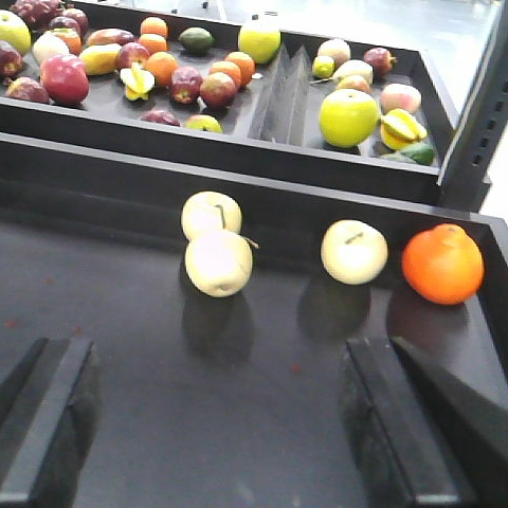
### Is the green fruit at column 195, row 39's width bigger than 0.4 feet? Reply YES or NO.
NO

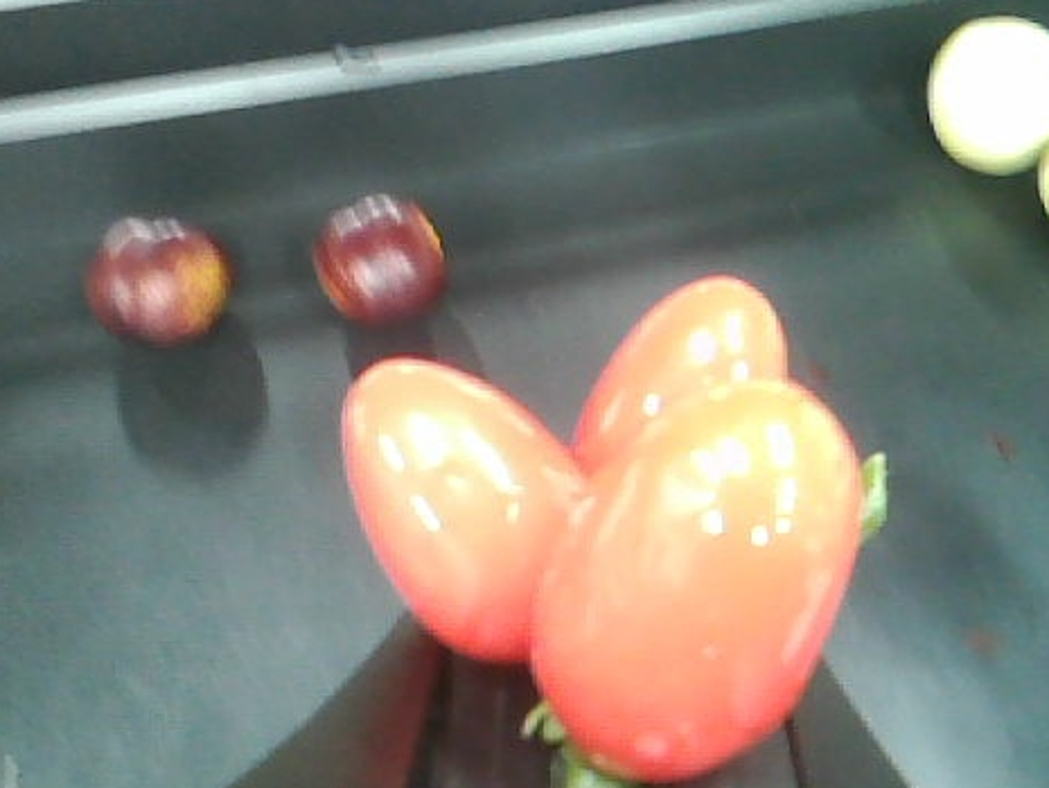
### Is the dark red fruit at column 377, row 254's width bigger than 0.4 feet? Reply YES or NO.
NO

